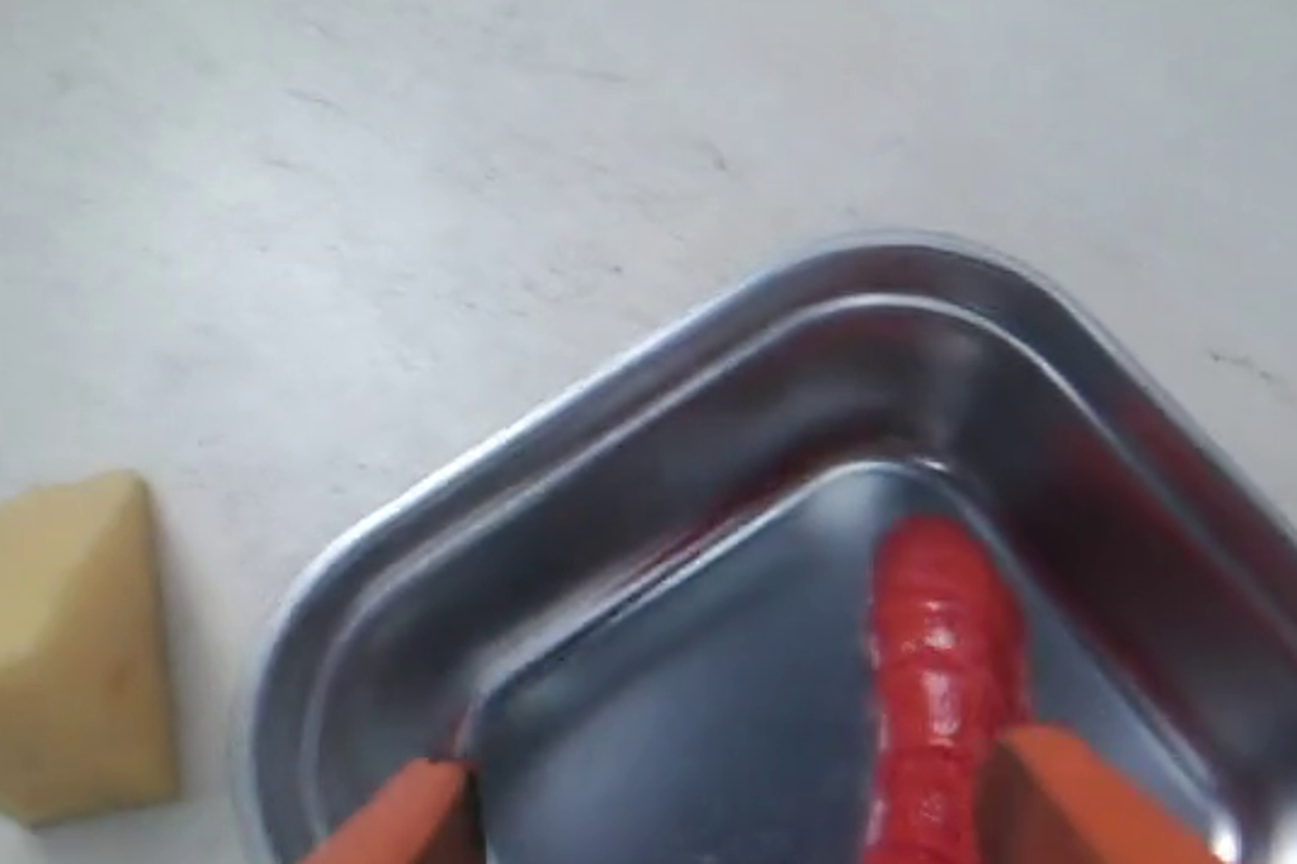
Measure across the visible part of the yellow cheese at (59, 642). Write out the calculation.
True size ≈ 6.9 cm
Edges: (47, 487), (73, 815)
Size in the image = sqrt((73 - 47)^2 + (815 - 487)^2) = 329 px
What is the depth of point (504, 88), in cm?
28.2
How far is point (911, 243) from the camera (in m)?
0.189
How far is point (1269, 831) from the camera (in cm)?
20.3
